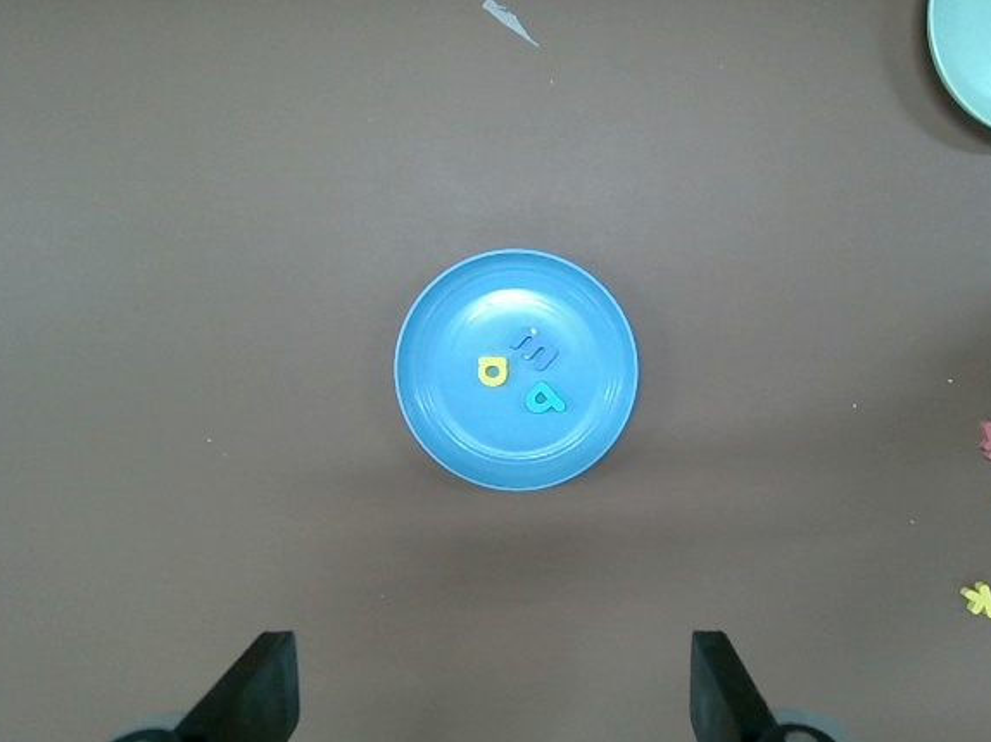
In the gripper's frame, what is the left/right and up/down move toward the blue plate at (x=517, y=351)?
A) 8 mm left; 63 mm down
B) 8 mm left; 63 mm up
B
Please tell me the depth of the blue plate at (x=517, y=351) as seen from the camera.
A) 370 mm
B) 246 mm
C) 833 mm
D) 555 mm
D
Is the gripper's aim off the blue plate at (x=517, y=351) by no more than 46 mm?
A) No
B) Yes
A
